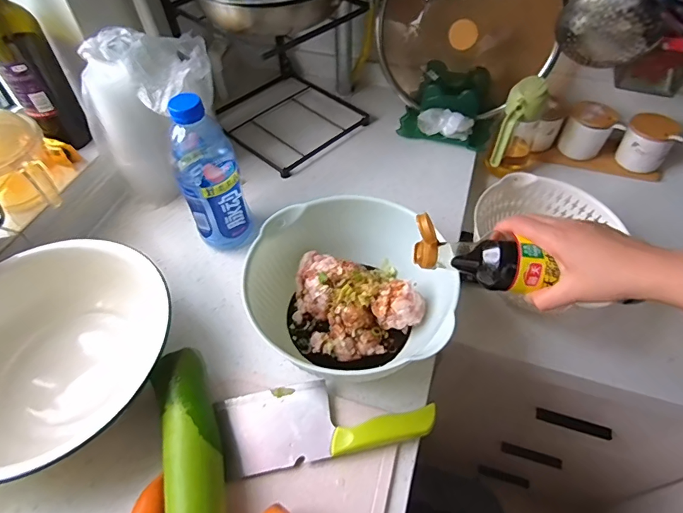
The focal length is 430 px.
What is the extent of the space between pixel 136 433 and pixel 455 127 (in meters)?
0.689

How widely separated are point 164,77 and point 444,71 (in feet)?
1.704

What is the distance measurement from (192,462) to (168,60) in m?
0.564

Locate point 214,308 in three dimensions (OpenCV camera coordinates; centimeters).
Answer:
(-18.1, 7.4, 62.6)

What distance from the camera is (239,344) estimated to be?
0.591 m

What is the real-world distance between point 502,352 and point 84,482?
54.7 cm

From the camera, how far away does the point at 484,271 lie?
439mm

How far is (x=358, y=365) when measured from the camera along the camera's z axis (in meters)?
0.553

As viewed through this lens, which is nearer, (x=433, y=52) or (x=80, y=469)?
(x=80, y=469)

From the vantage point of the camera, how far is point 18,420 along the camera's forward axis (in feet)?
1.737

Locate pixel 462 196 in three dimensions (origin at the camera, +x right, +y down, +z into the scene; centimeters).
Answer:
(21.4, -10.6, 76.1)

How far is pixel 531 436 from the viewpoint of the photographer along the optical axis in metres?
0.860

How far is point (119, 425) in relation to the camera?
1.737 feet

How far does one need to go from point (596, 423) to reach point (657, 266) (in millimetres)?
490

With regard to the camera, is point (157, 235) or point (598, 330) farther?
point (157, 235)

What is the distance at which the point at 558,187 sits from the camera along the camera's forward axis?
0.702 meters

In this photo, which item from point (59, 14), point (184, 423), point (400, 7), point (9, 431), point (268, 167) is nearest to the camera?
point (184, 423)

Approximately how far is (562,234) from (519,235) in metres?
0.039

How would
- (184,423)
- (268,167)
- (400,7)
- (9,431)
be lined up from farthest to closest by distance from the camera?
(400,7)
(268,167)
(9,431)
(184,423)

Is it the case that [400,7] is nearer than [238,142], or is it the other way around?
[238,142]

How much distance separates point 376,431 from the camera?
1.640ft

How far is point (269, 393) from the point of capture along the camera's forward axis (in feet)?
1.751

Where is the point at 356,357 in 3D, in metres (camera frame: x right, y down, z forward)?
(0.020, 0.126, 0.553)
